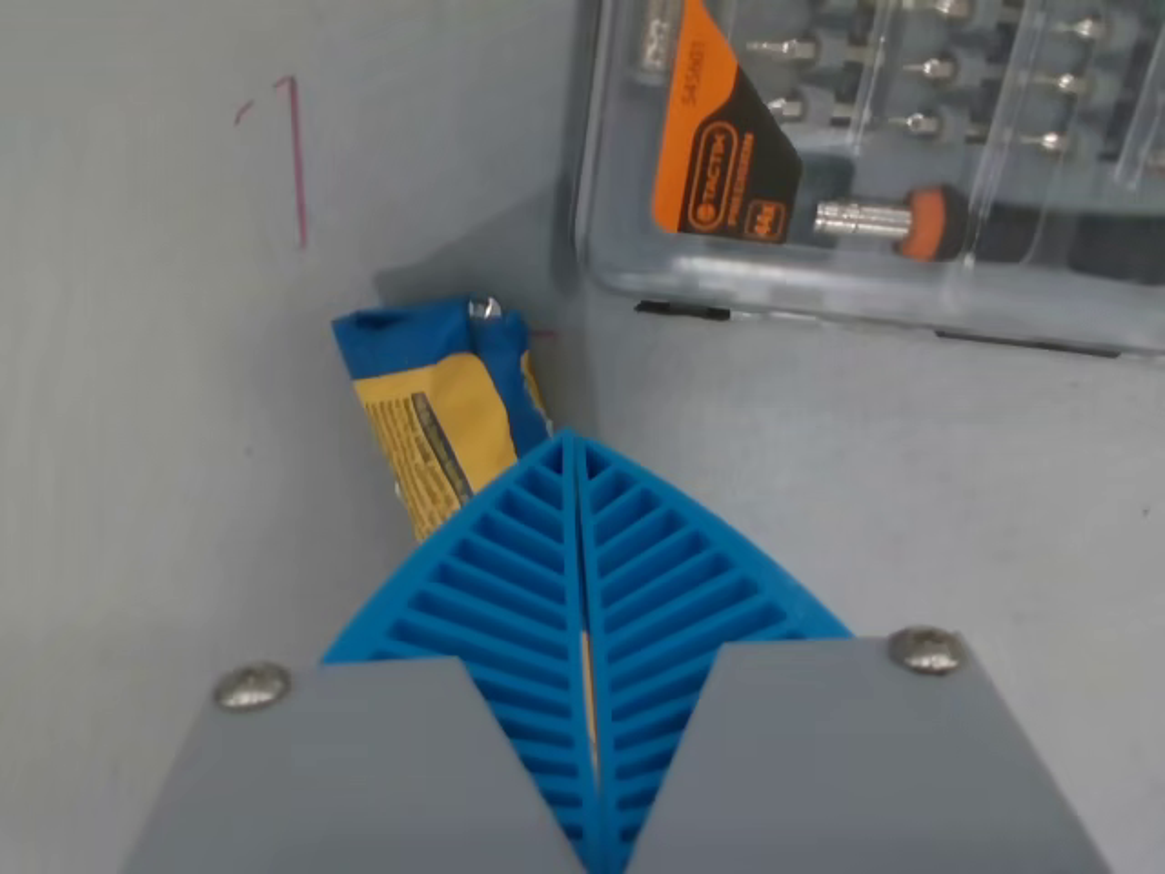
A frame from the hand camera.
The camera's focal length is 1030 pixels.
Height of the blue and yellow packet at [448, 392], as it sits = 33 mm
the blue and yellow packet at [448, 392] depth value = 204 mm
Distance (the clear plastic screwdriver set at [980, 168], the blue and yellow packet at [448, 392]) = 111 mm
